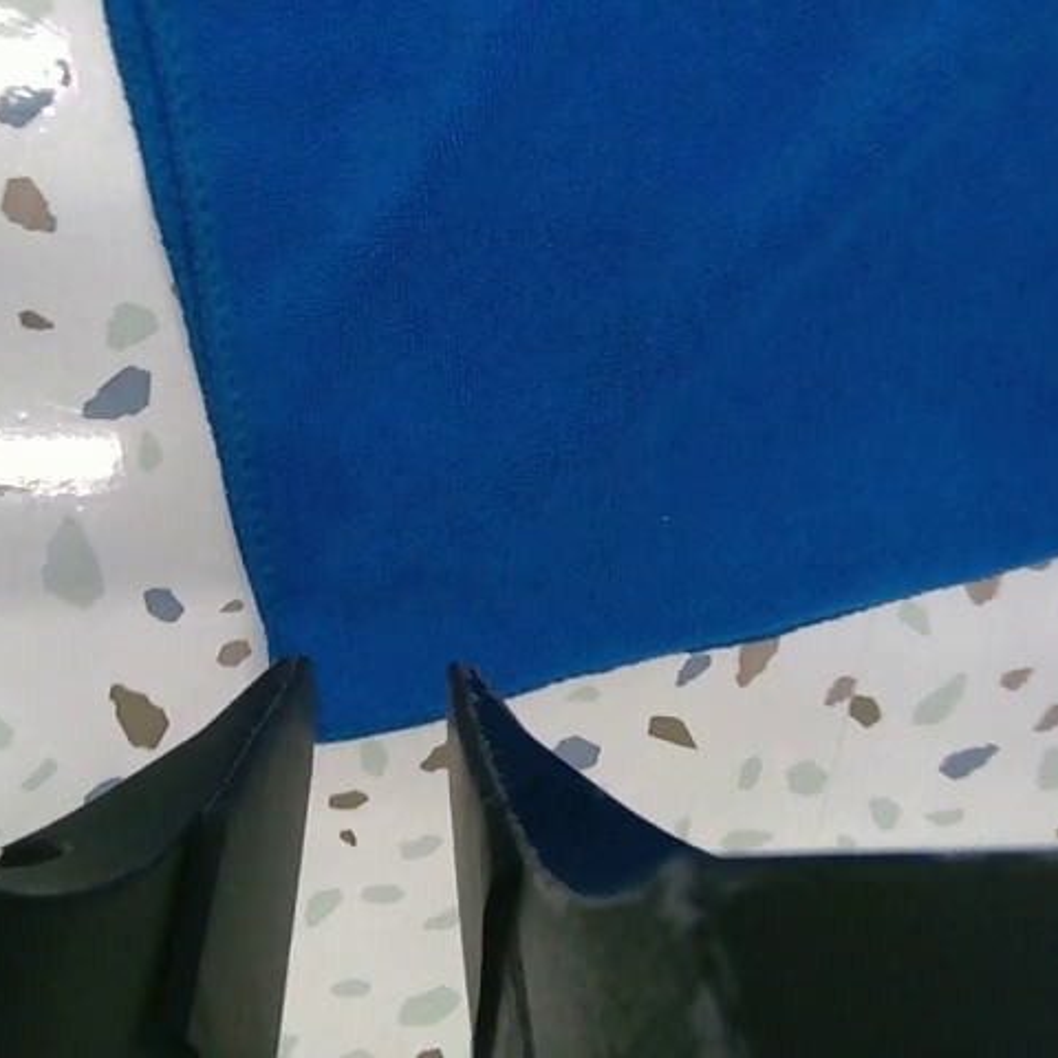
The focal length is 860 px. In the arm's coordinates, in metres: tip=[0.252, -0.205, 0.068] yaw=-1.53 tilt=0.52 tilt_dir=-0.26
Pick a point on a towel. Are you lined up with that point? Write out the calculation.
Towel: at (631, 311)
Where the gripper would land: (345, 559)
Offset right in the picture: about 0.064 m
Offset up in the picture: about 0.056 m
Picture right, in the arm's axes = (cos(yaw), sin(yaw)) = (cos(-1.53), sin(-1.53)) = (0.041, -0.999)
Picture up, in the arm's axes = (-sin(yaw), cos(yaw)) = (0.999, 0.041)
Move = offset right * picture right + offset up * picture up = 0.064 * (0.041, -0.999) + 0.056 * (0.999, 0.041) = (0.059, -0.062) m
Target = tip + move = (0.252, -0.205) + (0.059, -0.062) = (0.311, -0.267) m
Distance to move = sqrt(0.059^2 + (-0.062)^2) = 0.086 m
Lined up (within 0.02 m)? 0.086 >= 0.02, so no
